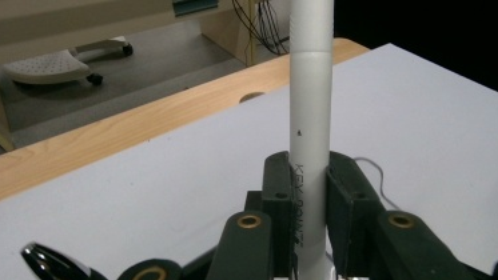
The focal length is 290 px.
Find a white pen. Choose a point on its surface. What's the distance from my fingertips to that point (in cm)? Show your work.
Where the fingertips would meet: at (301, 179), depth: about 11.4 cm
White pen: at (310, 120), depth: about 8.9 cm
Forward = object depth - fingertip depth = 8.9 - 11.4 = -2.5 cm
Right of the fingertips: about 0.1 cm
Down from the fingertips: about -2.0 cm
Distance = sqrt(forward^2 + right^2 + down^2) = sqrt((-2.5)^2 + 0.1^2 + (-2.0)^2) = 3.2 cm
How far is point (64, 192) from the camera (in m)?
0.253
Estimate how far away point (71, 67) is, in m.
1.412
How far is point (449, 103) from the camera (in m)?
0.361
